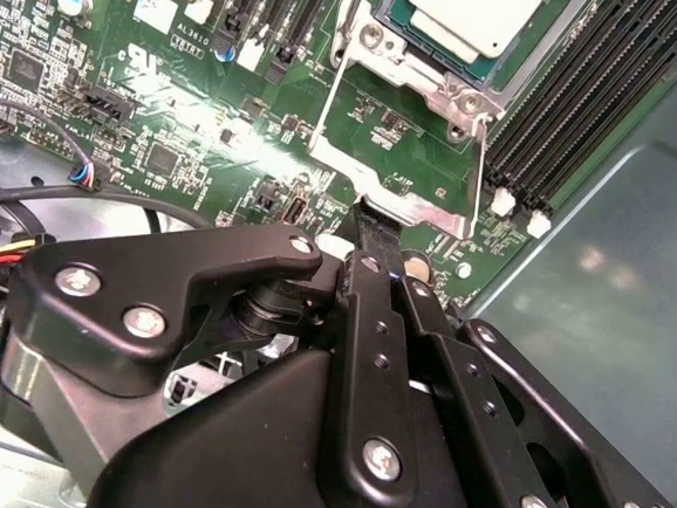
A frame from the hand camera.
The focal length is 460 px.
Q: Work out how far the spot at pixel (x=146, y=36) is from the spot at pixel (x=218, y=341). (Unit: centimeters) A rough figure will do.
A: Roughly 13 cm
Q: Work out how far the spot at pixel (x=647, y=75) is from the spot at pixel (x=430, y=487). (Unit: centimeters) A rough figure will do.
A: Roughly 19 cm
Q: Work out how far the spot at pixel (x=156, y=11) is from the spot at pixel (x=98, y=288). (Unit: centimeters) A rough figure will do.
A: Roughly 14 cm
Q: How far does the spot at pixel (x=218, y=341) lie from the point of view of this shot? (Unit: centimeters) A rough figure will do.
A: Roughly 11 cm
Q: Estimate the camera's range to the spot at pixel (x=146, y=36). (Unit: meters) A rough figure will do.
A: Roughly 0.17 m
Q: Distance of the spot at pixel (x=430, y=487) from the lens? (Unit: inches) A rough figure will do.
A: Roughly 3 in
